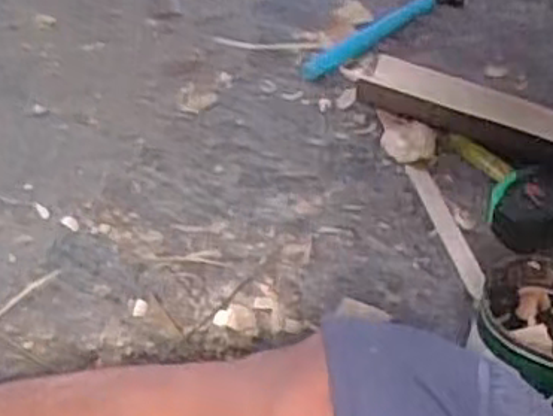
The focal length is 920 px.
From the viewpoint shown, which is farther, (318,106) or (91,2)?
(91,2)

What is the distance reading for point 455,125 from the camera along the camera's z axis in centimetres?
96.3

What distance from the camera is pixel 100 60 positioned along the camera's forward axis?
40.68 inches

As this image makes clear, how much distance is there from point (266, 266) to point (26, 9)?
0.481 m

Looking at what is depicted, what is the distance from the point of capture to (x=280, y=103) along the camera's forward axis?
1.011 m

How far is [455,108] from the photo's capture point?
3.159 feet

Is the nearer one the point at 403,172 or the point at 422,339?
the point at 422,339

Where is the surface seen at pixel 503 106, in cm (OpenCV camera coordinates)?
(24.0, -10.7, 97.8)

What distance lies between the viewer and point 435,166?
0.955m

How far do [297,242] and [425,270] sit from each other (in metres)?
0.122

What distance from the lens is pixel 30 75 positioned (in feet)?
3.296

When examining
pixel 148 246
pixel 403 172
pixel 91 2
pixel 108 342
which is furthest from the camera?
pixel 91 2

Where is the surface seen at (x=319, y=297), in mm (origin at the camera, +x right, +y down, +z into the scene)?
(39, 80, 822)

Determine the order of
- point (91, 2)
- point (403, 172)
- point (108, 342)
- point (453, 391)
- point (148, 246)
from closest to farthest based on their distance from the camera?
point (453, 391) < point (108, 342) < point (148, 246) < point (403, 172) < point (91, 2)

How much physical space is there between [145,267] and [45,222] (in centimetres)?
11.1

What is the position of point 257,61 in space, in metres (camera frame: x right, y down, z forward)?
(-0.022, -0.168, 1.055)

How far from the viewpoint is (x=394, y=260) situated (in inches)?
33.81

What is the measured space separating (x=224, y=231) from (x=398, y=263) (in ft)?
0.545

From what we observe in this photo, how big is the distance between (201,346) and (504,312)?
0.821ft

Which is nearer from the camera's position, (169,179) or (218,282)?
(218,282)

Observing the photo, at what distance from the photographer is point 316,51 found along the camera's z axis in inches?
42.23

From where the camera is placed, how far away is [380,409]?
0.462m

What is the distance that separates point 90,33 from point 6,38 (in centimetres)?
9.6
